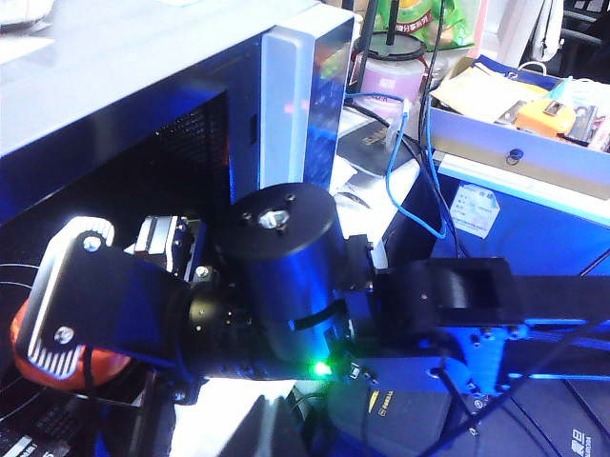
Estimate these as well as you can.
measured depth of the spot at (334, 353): 8.8 inches
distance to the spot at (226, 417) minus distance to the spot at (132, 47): 4.8 inches
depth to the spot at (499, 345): 7.9 inches
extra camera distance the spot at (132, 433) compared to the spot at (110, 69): 1.9 inches
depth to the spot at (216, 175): 11.4 inches
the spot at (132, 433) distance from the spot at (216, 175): 6.4 inches
